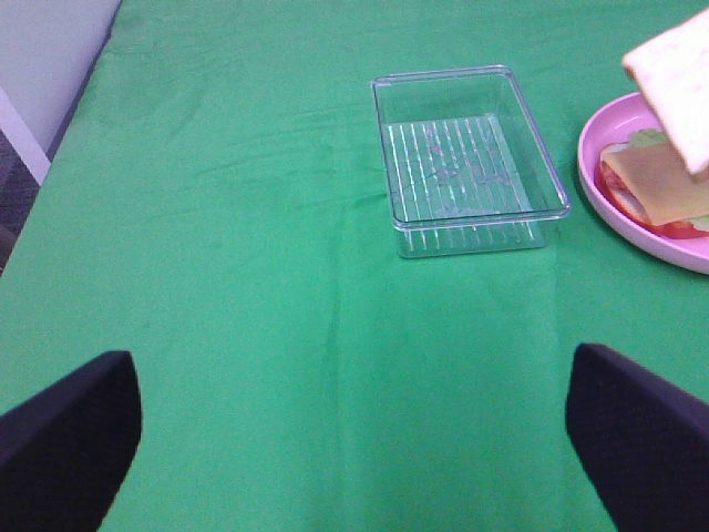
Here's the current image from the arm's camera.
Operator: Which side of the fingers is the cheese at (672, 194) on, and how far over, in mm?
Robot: Approximately 259 mm to the right.
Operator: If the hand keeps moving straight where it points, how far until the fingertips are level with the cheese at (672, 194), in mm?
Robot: The cheese at (672, 194): 318 mm.
